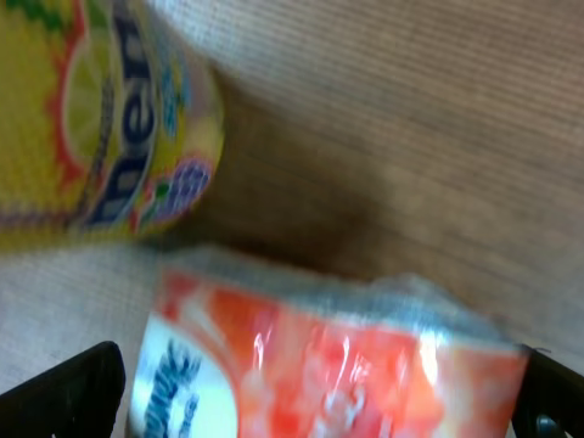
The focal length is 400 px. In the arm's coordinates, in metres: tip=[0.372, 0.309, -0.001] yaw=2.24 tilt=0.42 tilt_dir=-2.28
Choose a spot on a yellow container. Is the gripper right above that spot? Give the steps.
Yellow container: pixel (76, 113)
Going straight down, the gripper lands at: (313, 362)
Gap right in the picture ~ -0.025 m
Gap up in the picture ~ 0.048 m
Picture right, in the arm's axes = (cos(yaw), sin(yaw)) = (cos(2.24), sin(2.24)) = (-0.620, 0.784)
Picture up, in the arm's axes = (-sin(yaw), cos(yaw)) = (-0.784, -0.620)
Move = gap right * picture right + gap up * picture up = -0.025 * (-0.620, 0.784) + 0.048 * (-0.784, -0.620) = (-0.022, -0.049) m
New position = tip + move = (0.372, 0.309) + (-0.022, -0.049) = (0.350, 0.260) m
Length of the move = sqrt((-0.022)**2 + (-0.049)**2) = 0.054 m
Lined up (within 0.02 m)? 0.054 >= 0.02, so no
